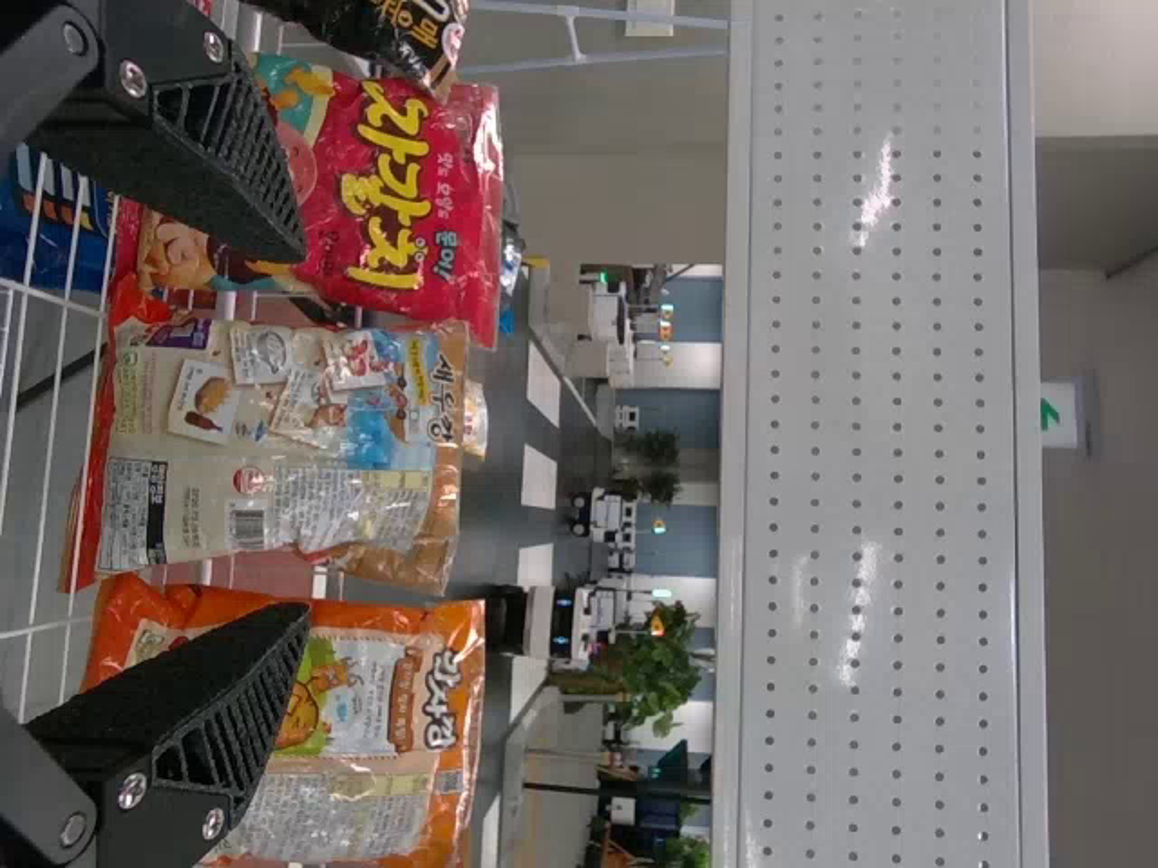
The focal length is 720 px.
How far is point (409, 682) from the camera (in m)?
0.424
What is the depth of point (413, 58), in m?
0.441
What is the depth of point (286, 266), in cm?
40.8
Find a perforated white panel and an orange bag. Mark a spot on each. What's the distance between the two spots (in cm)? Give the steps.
Perforated white panel: at (878, 436), depth: about 43.8 cm
Orange bag: at (389, 704), depth: about 41.5 cm
Gap in the image plane: about 33.3 cm
Depth gap = 43.8 - 41.5 = 2.3 cm
Total distance = sqrt(gap in the image plane^2 + depth gap^2) = sqrt(33.3^2 + 2.3^2) = 33.4 cm
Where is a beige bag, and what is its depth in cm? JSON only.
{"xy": [270, 451], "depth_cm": 37.9}
